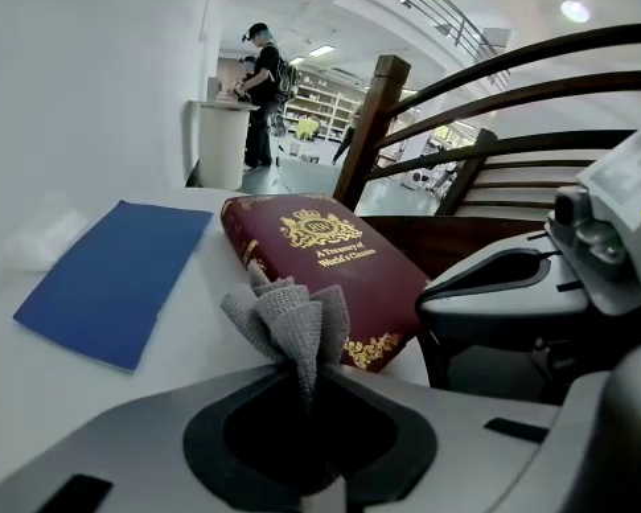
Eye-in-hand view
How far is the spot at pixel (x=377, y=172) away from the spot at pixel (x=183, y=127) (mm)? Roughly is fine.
About 1458mm.
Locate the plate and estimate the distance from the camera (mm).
There isn't a plate in this view.
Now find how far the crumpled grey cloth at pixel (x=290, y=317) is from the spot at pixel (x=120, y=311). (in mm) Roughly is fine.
About 141mm.
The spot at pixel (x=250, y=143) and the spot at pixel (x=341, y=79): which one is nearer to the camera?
The spot at pixel (x=250, y=143).
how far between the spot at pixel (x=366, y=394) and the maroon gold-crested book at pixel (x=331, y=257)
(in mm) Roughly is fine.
About 125mm.
